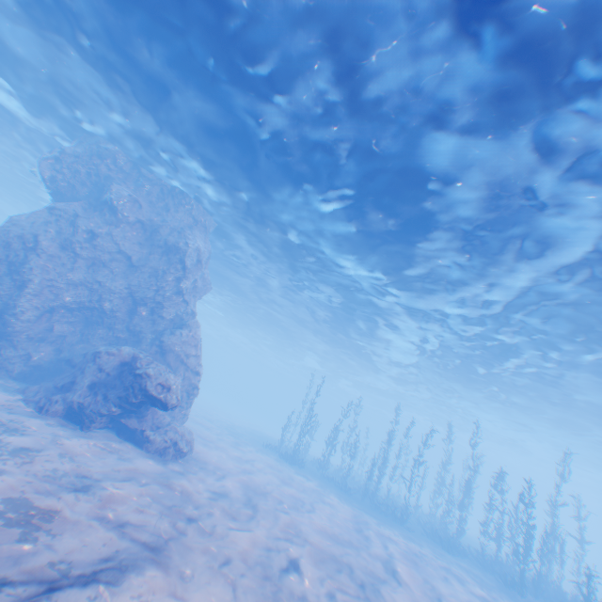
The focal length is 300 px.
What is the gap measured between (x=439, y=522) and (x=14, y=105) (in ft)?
134

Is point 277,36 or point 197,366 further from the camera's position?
point 197,366

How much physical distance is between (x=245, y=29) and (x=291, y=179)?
5.63 m

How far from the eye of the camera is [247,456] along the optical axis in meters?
19.2

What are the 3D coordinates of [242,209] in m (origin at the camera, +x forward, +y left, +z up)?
(17.91, 3.50, 5.46)

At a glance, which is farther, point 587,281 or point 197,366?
point 197,366

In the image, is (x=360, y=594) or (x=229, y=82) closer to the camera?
(x=360, y=594)

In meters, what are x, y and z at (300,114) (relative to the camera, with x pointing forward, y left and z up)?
(10.72, 0.02, 6.65)

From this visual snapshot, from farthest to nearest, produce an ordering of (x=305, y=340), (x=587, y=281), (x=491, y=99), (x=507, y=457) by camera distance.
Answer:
(x=507, y=457), (x=305, y=340), (x=587, y=281), (x=491, y=99)

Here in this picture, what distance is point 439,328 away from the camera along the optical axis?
21234 millimetres

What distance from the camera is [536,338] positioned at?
56.7ft

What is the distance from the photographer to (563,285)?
12.8 meters

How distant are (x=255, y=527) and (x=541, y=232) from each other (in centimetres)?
1403

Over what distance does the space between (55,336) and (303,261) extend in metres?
14.2

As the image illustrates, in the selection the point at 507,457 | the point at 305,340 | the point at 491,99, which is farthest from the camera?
the point at 507,457

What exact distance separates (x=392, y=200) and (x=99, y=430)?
14.8 meters

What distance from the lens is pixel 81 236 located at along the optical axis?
15.0m

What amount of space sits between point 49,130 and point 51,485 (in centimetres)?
2181

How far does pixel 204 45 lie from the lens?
9.92 m

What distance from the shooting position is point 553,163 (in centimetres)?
877

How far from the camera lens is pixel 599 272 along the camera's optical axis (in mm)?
11492

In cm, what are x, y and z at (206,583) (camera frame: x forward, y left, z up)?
(580, 182, -545)

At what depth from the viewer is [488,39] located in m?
6.99
